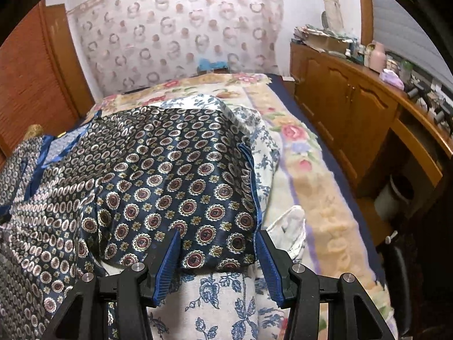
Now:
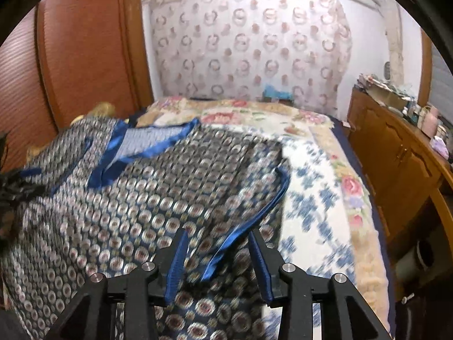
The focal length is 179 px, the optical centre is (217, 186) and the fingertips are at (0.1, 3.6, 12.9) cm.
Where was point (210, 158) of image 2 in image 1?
[99, 142]
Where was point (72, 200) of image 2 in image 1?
[15, 216]
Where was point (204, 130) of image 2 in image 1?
[103, 119]
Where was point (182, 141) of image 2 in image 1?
[84, 135]
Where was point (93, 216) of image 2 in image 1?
[26, 222]
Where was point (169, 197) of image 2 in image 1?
[65, 185]
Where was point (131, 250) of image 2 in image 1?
[47, 239]
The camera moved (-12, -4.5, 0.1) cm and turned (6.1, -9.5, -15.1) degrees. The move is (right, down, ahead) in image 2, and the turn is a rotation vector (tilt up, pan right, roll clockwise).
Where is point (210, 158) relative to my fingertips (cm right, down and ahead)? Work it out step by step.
In image 1: (99, 142)
Lens distortion: too large to triangulate
Depth ~ 27.8 cm
Right of the camera = (x - centre x) * depth / focal length = (210 - 217) * 27.8 / 179 = -1.1 cm
Down from the camera = (y - centre y) * depth / focal length = (158 - 186) * 27.8 / 179 = -4.3 cm
From the fingertips = (right, down, depth) - fingertips = (-1.1, -4.3, 27.8) - (0.1, 3.6, 12.9) = (-1.2, -7.9, 14.9) cm
Would the fingertips close on that exact spot? no
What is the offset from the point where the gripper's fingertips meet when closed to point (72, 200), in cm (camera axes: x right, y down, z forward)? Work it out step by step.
In image 1: (15, 216)
Lens distortion: too large to triangulate
Depth ~ 22.8 cm
Right of the camera ~ -24.6 cm
Down from the camera ~ 2.3 cm
From the fingertips = (right, down, depth) - fingertips = (-24.6, 2.3, 22.8) - (0.1, 3.6, 12.9) = (-24.7, -1.3, 9.9) cm
Would the fingertips close on that exact spot? no
